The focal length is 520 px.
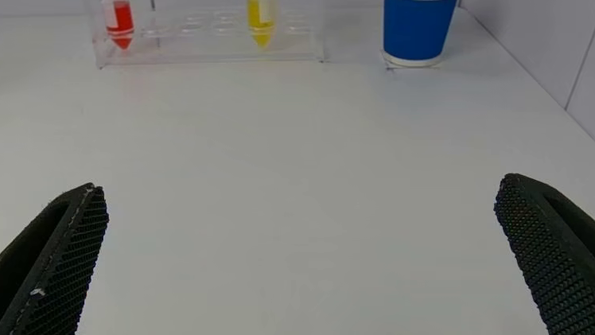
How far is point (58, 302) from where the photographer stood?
9.1 centimetres

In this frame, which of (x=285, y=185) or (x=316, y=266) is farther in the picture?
(x=285, y=185)

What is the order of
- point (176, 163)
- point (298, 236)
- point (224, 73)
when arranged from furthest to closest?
point (224, 73), point (176, 163), point (298, 236)

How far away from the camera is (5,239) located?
1.015 ft

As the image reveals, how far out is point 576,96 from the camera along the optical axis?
0.452m

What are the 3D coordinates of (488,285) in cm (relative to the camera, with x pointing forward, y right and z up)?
(28.7, 10.5, -6.5)

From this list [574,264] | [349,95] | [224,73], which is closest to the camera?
[574,264]

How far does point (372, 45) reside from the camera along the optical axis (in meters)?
0.583

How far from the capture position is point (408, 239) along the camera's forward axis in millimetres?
319

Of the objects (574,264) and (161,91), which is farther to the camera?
(161,91)

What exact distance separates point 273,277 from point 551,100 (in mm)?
327

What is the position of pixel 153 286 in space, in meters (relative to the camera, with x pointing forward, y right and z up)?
(0.281, -0.081, -0.067)

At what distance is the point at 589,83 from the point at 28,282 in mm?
452

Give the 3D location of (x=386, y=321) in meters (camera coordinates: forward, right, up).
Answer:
(0.264, 0.045, -0.080)

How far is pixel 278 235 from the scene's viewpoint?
319mm

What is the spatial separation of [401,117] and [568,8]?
169mm

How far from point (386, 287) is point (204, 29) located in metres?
0.378

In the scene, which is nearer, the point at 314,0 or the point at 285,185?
the point at 285,185

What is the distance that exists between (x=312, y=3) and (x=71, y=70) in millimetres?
273

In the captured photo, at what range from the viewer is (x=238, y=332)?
0.838 ft

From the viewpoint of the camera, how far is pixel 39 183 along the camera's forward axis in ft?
1.188

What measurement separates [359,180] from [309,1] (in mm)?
311

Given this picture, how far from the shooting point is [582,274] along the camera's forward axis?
0.300 feet
